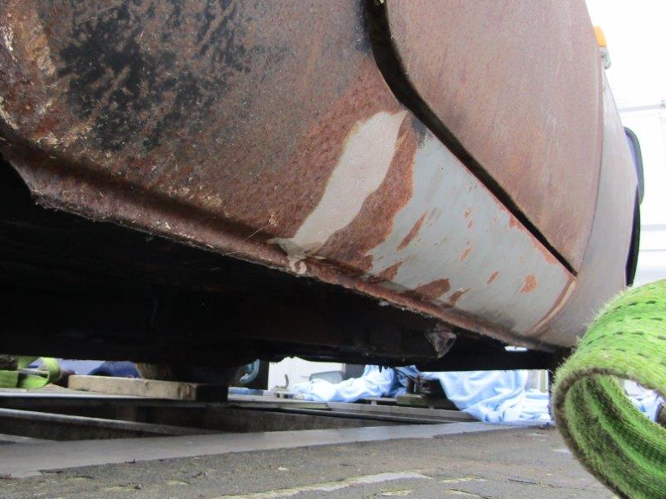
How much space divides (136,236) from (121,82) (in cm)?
37

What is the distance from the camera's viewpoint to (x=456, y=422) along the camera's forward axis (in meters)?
3.34

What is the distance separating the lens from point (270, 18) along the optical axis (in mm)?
782

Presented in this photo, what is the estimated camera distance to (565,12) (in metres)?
1.59

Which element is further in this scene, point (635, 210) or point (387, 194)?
point (635, 210)

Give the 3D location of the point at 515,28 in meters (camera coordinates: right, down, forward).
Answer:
(0.31, -0.38, 1.27)

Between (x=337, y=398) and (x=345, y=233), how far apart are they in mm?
4079

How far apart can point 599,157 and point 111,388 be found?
300 cm

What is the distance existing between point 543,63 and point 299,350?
1.48 m

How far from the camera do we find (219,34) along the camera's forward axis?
742 millimetres

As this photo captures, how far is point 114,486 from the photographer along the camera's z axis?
1.04m

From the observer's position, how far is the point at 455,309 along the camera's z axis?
1.61 m

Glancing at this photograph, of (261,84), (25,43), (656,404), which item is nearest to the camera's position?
(25,43)

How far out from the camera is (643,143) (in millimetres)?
4384

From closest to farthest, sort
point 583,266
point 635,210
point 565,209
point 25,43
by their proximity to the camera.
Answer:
point 25,43 < point 565,209 < point 583,266 < point 635,210

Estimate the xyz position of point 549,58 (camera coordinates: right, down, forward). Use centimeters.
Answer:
(43, -38, 146)

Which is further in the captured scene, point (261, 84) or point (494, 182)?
point (494, 182)

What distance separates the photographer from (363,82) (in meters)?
0.93

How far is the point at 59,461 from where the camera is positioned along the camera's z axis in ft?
3.92

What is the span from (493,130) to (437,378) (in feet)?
11.2

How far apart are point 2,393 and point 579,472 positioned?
7.44 feet

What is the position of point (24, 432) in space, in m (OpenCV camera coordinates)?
(-0.93, 0.55, 2.03)

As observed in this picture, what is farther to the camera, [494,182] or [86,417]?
[86,417]
